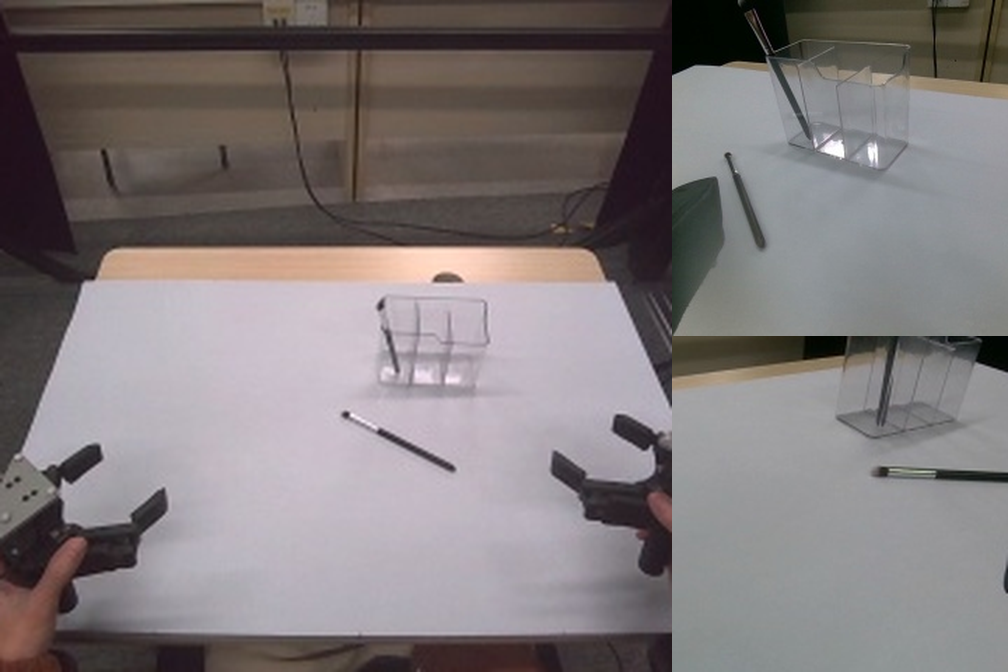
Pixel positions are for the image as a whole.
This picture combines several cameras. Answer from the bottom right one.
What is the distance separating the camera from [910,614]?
9.52 inches

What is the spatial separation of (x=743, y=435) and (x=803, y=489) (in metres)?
0.10

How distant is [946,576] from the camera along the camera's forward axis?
27.3 cm

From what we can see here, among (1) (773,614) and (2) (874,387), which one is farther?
(2) (874,387)

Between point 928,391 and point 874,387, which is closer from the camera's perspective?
point 874,387

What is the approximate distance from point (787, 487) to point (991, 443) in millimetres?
228

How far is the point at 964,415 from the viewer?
1.680 ft

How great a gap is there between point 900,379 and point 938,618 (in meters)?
0.23

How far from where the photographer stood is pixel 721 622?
0.693 feet

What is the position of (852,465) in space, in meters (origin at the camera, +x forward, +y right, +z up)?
(0.370, 0.009, 0.032)

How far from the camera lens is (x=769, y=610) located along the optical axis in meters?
0.22

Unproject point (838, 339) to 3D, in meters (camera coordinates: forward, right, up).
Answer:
(1.448, -0.009, 0.547)

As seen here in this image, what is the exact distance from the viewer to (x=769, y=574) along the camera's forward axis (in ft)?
0.81

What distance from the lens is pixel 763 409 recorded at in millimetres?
443

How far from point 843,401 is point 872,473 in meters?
0.10

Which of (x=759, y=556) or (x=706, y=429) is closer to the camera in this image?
(x=759, y=556)

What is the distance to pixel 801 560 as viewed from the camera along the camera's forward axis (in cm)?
26.1
